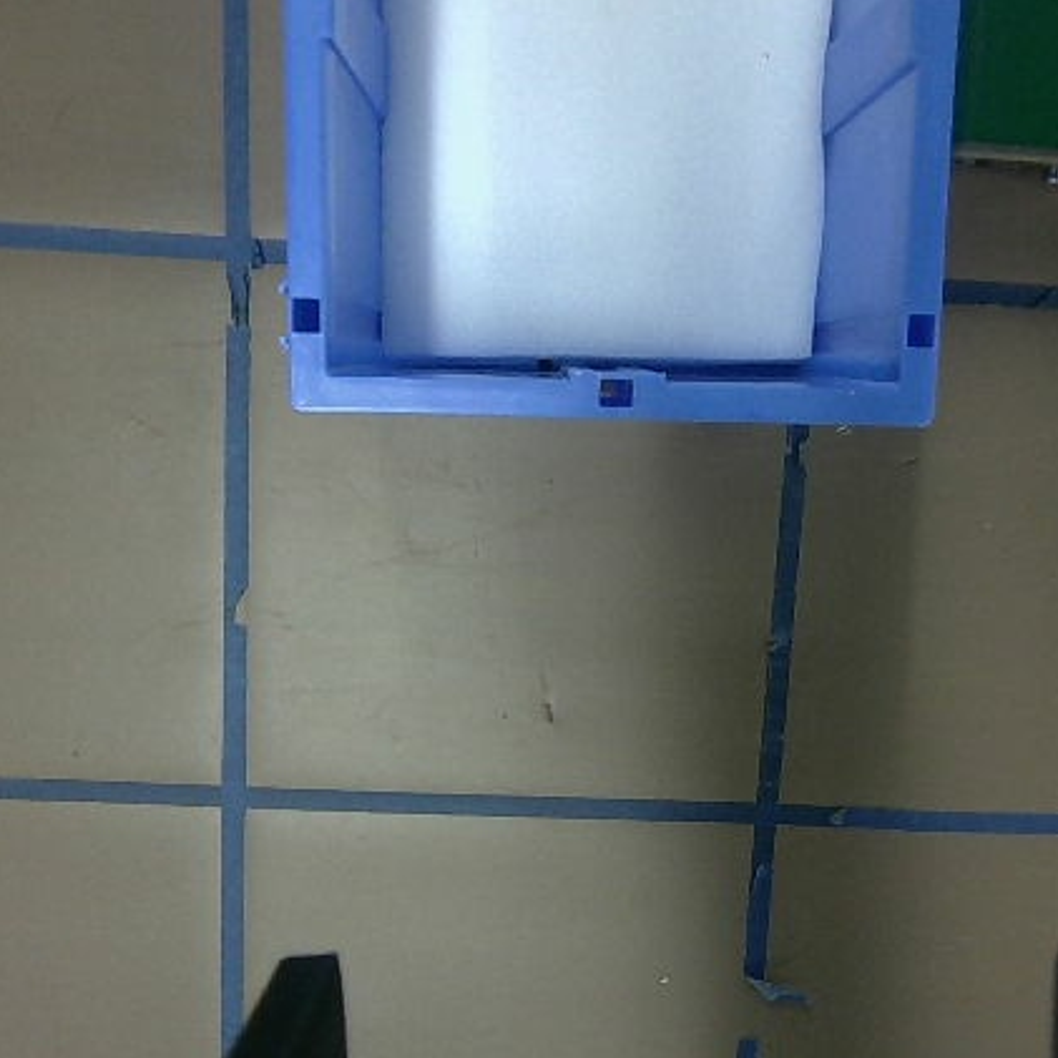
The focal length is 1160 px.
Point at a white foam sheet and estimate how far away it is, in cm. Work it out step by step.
Pixel: (601, 187)
Edge pixels: (385, 158), (820, 158)
Apparent size = 820 - 385 = 435 px
Physical size: about 16.7 cm
Depth = focal length * physical size / apparent size = 1160 * 16.7 / 435 = 44.5 cm
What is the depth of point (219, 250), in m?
0.478
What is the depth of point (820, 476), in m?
0.504
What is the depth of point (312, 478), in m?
0.495
